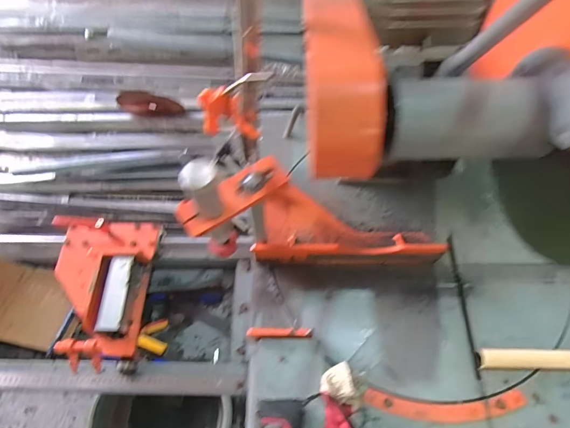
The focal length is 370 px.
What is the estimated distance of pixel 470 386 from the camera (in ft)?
1.949

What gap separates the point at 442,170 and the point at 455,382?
15.45 inches

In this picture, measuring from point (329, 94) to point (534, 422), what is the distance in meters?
0.589

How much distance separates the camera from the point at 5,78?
6.357 feet

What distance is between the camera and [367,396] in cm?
58.7

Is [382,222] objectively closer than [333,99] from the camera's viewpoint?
No

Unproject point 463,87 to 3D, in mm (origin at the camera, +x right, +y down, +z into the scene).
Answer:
(174, -124, 361)

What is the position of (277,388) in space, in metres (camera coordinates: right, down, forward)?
(-0.012, 0.267, 0.563)

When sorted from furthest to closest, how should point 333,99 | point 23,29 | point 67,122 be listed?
1. point 23,29
2. point 67,122
3. point 333,99

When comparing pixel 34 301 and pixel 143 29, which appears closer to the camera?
pixel 34 301

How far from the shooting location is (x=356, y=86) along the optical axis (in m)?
0.345

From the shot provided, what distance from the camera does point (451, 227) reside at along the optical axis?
28.45 inches

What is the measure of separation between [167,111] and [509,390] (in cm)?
152.1

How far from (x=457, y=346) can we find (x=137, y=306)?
0.554 metres

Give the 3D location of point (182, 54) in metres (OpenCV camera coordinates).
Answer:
(-0.530, -0.827, 1.915)

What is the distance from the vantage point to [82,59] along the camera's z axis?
198.9cm

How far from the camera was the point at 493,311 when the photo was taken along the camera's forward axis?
0.651 m

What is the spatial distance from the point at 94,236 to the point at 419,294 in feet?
2.130

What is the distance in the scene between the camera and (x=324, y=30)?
36.9 cm

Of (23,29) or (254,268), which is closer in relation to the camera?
(254,268)

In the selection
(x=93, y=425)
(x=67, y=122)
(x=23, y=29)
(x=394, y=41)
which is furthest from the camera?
(x=23, y=29)

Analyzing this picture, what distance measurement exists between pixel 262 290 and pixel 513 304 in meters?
0.442

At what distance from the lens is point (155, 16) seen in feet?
5.911
